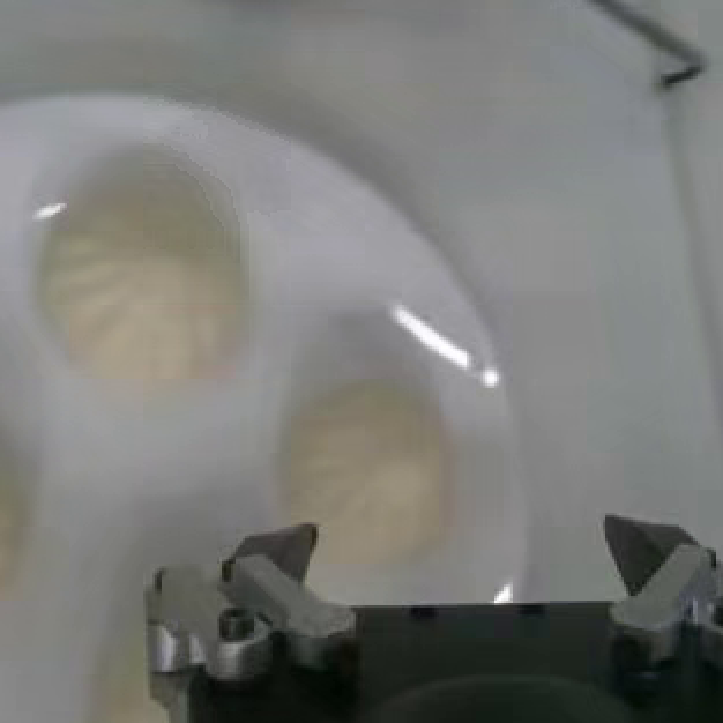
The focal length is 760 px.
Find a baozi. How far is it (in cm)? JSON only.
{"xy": [366, 474], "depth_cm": 35.8}
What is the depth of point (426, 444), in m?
0.373
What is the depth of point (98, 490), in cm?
29.5
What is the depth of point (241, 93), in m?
0.381
